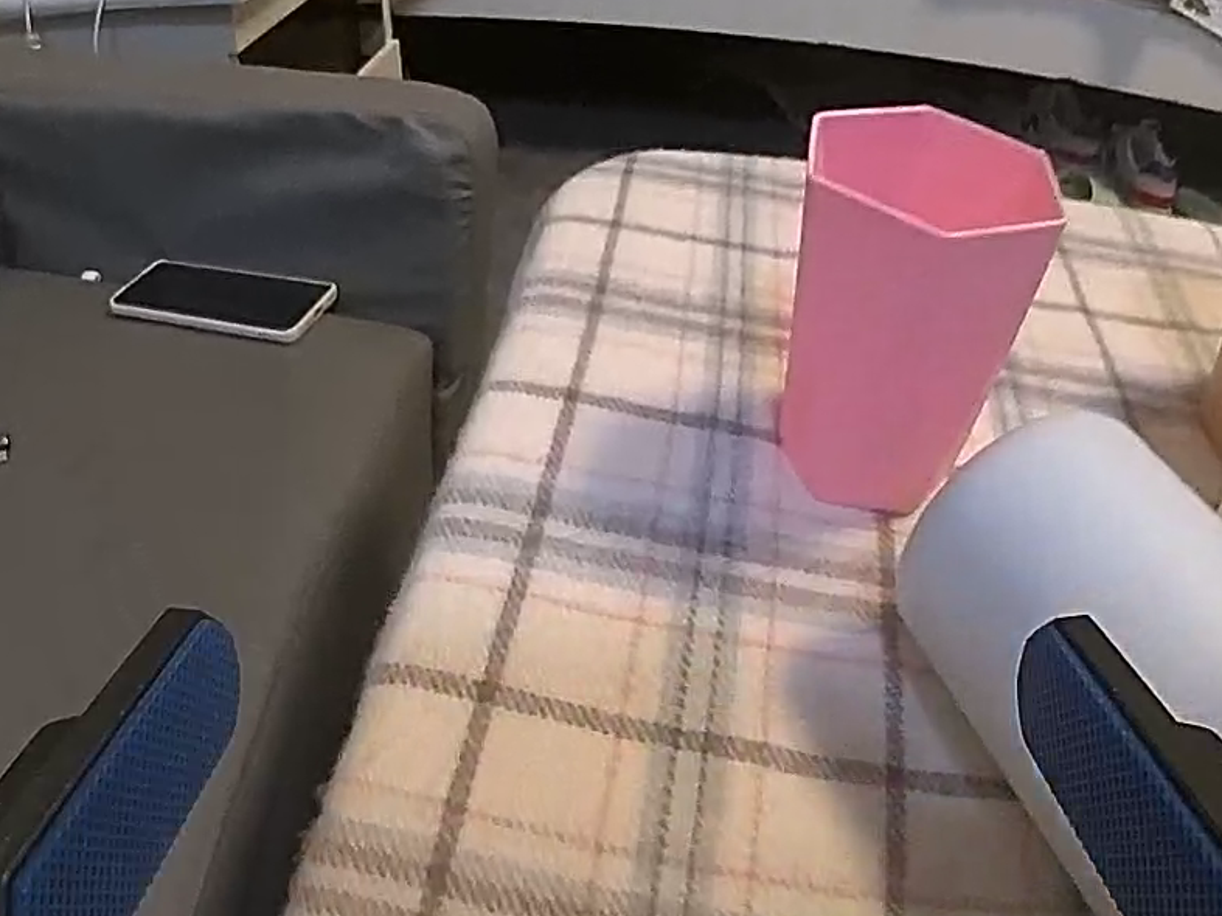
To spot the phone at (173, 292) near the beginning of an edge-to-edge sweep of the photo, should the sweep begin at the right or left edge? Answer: Left.
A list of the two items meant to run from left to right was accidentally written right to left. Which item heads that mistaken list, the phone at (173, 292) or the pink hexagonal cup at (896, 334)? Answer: The pink hexagonal cup.
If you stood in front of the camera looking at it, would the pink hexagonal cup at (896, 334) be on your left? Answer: Yes.
